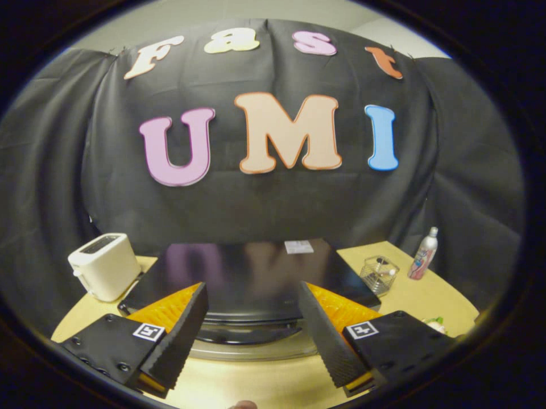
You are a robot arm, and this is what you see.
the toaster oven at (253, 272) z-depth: 256 mm
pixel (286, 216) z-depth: 654 mm
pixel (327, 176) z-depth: 632 mm
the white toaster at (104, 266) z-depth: 277 mm
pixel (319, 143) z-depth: 593 mm
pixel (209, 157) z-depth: 562 mm
